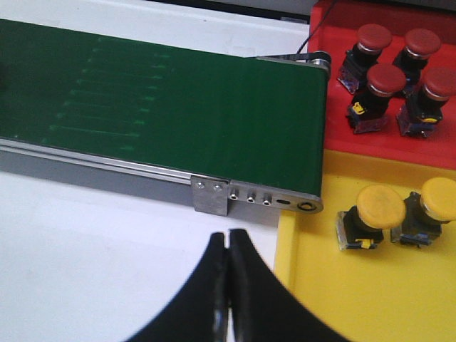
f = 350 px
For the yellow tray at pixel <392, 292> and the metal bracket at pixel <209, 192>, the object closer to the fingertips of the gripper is the metal bracket.
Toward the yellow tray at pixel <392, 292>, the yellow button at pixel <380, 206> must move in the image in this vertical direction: down.
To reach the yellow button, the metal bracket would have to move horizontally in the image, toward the right.
